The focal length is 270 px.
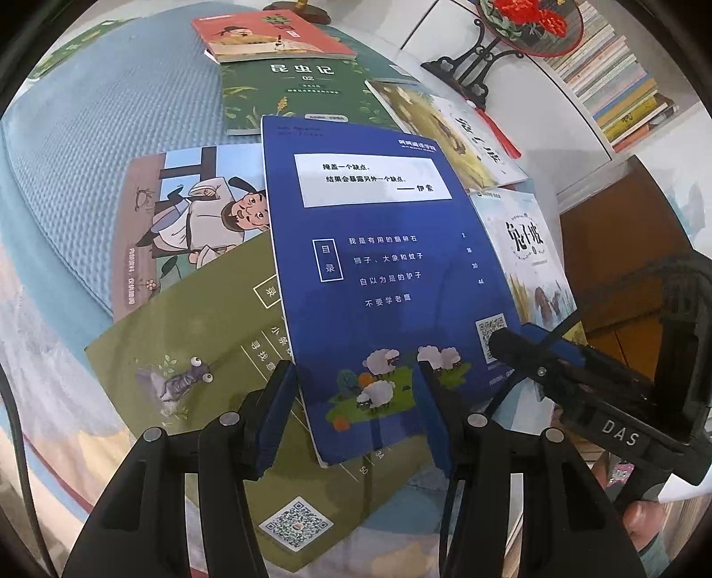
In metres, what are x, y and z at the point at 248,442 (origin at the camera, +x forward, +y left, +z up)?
(0.068, 0.030, -0.042)

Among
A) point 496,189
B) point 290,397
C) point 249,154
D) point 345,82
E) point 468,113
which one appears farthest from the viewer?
point 468,113

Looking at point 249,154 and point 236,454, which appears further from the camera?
point 249,154

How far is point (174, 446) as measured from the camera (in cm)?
6.3

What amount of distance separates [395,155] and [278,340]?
0.533 feet

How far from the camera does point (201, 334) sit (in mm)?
112

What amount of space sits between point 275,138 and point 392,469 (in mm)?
219

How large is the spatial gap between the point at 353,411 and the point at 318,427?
0.77 inches

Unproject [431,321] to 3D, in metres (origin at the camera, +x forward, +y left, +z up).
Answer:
(0.157, -0.046, -0.014)

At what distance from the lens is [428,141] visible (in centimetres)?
21.9

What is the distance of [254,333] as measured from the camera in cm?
12.2

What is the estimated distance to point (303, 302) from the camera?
0.134 meters

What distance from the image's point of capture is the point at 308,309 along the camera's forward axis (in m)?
0.134

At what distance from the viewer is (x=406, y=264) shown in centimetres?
16.2

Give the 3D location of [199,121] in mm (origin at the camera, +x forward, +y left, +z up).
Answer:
(150, 115, 131)

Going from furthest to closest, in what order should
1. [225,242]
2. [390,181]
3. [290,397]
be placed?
1. [390,181]
2. [225,242]
3. [290,397]

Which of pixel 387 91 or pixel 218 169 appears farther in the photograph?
pixel 387 91

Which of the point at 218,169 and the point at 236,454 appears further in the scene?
the point at 218,169

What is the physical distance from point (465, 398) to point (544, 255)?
0.232m

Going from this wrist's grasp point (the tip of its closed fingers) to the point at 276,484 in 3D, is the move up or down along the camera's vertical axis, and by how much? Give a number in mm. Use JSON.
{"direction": "down", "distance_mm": 54}

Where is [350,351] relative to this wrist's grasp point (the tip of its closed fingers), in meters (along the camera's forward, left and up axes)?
(0.005, 0.001, 0.008)

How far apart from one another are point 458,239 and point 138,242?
20.7 cm

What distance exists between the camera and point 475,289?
177mm

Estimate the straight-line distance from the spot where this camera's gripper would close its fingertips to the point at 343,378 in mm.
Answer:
7

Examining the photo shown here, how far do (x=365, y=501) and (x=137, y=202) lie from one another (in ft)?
0.699

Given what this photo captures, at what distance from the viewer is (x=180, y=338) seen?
108 mm

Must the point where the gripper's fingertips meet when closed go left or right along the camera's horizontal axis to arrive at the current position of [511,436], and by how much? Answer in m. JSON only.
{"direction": "right", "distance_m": 0.050}
